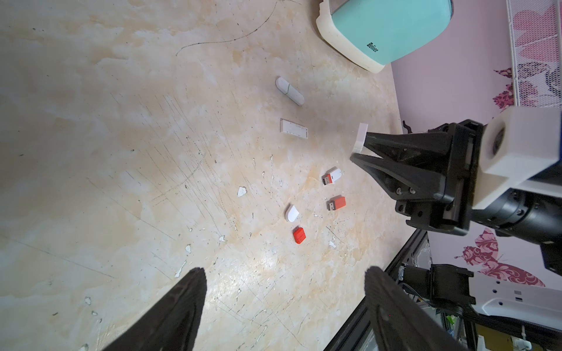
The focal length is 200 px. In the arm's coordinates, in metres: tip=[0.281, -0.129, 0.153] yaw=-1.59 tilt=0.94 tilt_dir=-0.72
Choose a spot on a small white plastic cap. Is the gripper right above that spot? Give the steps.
Small white plastic cap: pixel (291, 213)
Spot straight below the gripper: (192, 244)
Offset right in the image ≈ 0.136 m
Offset up in the image ≈ 0.026 m
Image right, in the arm's axes = (cos(yaw), sin(yaw)) = (cos(-1.59), sin(-1.59)) = (-0.019, -1.000)
Image up, in the arm's axes = (-sin(yaw), cos(yaw)) = (1.000, -0.019)
Move = offset right * image right + offset up * image up = 0.136 * (-0.019, -1.000) + 0.026 * (1.000, -0.019) = (0.023, -0.136) m
Goal = tip + move = (0.281, -0.129) + (0.023, -0.136) = (0.304, -0.265) m
Distance to move = sqrt(0.023^2 + (-0.136)^2) = 0.138 m
Lined up (within 0.02 m)? 0.138 >= 0.02, so no
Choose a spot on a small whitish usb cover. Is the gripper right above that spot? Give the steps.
Small whitish usb cover: pixel (332, 176)
Spot straight below the gripper: (192, 244)
Offset right in the image ≈ 0.240 m
Offset up in the image ≈ 0.089 m
Image right, in the arm's axes = (cos(yaw), sin(yaw)) = (cos(-1.59), sin(-1.59)) = (-0.019, -1.000)
Image up, in the arm's axes = (-sin(yaw), cos(yaw)) = (1.000, -0.019)
Move = offset right * image right + offset up * image up = 0.240 * (-0.019, -1.000) + 0.089 * (1.000, -0.019) = (0.084, -0.242) m
Goal = tip + move = (0.281, -0.129) + (0.084, -0.242) = (0.365, -0.371) m
Distance to move = sqrt(0.084^2 + (-0.242)^2) = 0.256 m
Lined up (within 0.02 m)? 0.256 >= 0.02, so no
